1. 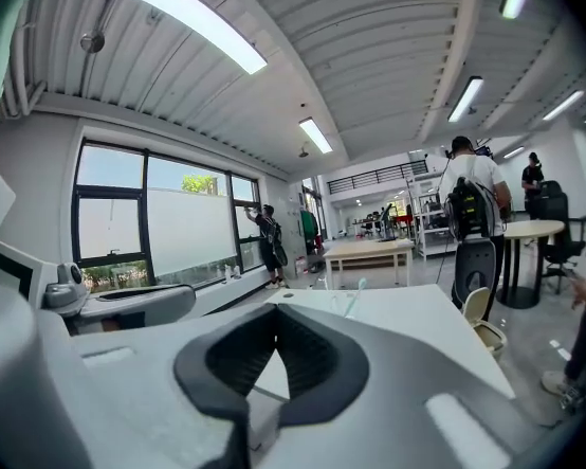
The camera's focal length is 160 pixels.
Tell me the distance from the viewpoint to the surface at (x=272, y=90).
About 1.54 m.

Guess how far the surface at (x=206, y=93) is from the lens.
About 1.32 m.

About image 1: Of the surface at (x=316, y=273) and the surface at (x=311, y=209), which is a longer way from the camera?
The surface at (x=311, y=209).

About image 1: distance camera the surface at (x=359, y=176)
About 4.79 m.

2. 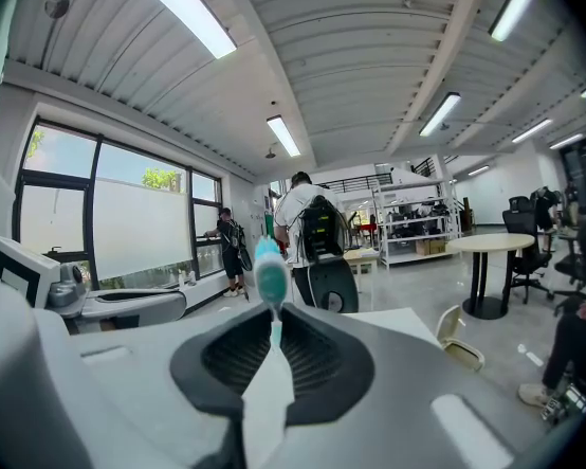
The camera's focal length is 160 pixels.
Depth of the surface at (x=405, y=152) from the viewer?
About 3.39 m.

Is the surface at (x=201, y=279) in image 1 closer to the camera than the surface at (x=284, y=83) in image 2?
No.

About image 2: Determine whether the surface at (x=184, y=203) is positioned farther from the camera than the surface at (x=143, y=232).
Yes.

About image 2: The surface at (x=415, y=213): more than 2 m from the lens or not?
Yes.

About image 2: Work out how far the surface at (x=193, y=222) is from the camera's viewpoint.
About 2.59 m.

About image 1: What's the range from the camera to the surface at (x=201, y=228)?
About 2.42 m.

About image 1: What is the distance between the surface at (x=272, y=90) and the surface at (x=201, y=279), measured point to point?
About 2.94 m.

